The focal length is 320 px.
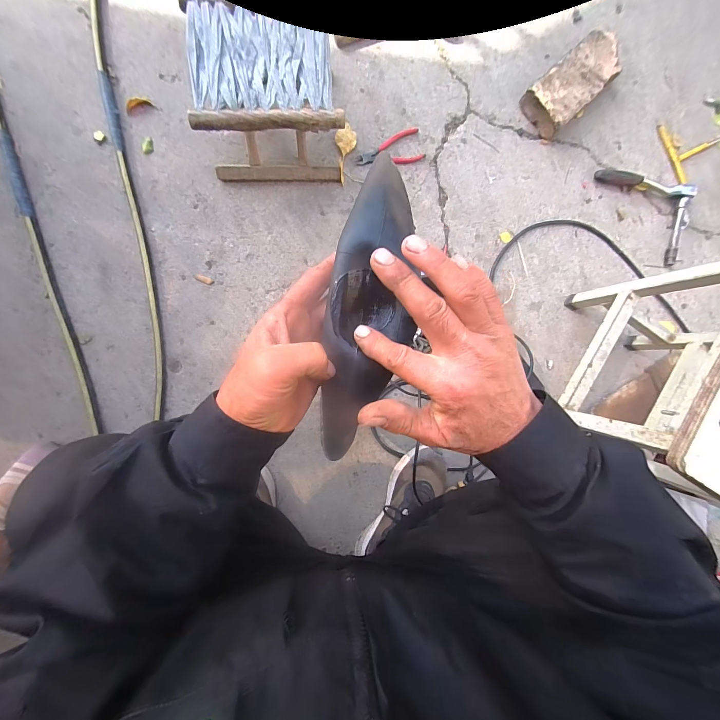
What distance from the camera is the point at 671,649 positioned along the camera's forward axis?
205 mm

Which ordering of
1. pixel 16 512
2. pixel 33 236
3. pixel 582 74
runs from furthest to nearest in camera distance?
pixel 582 74
pixel 33 236
pixel 16 512

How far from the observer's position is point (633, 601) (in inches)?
8.39

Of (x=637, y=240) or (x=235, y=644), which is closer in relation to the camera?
(x=235, y=644)

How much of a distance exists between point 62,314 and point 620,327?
1.00 meters

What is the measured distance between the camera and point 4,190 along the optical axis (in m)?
0.57

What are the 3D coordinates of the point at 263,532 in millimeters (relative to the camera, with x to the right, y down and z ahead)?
(-121, 217, 398)

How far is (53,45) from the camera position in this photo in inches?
23.09

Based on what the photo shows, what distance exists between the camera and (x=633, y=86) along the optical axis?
0.71m

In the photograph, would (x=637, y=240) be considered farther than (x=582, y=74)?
Yes

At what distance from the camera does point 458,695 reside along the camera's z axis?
19.1 cm

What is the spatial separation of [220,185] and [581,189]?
77.2 centimetres

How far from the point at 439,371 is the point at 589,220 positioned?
75.4 centimetres

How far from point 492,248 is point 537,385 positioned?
1.008 ft

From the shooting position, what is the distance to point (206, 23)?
18.97 inches

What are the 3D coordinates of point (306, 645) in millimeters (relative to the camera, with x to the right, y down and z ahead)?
(-32, 173, 192)

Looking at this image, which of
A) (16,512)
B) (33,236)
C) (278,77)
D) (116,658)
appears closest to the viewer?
(116,658)

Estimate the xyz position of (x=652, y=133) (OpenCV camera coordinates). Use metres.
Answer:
(0.661, -0.513, 0.715)

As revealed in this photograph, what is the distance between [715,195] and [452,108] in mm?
643

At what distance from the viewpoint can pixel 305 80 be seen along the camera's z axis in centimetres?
50.0

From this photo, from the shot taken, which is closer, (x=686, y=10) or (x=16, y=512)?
(x=16, y=512)

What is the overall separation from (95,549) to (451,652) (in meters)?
0.24

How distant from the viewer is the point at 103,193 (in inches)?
23.58
